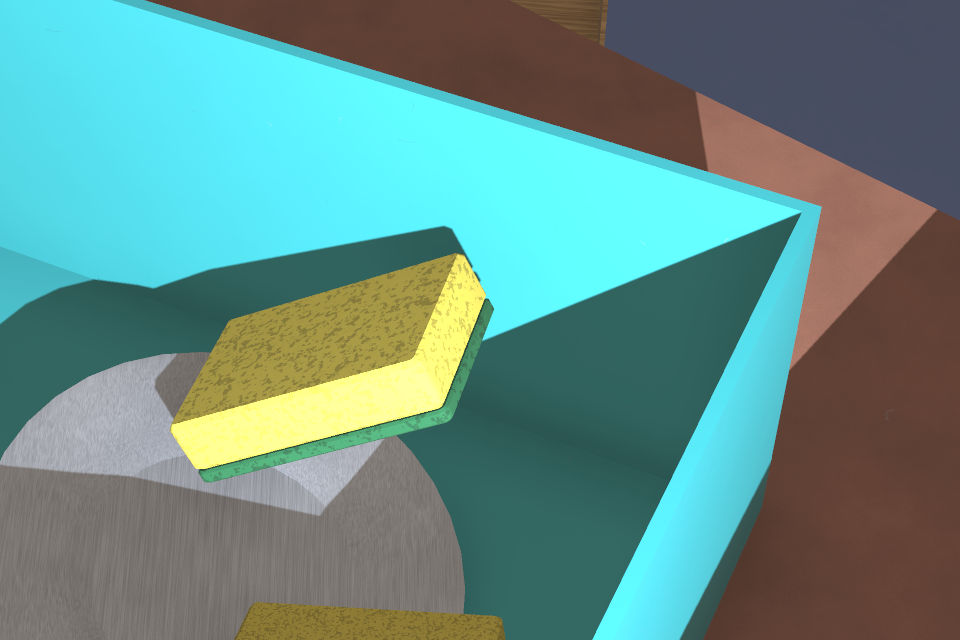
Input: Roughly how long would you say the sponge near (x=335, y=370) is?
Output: 12.3 centimetres.
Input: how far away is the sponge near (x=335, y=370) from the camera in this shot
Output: 72.8 centimetres.
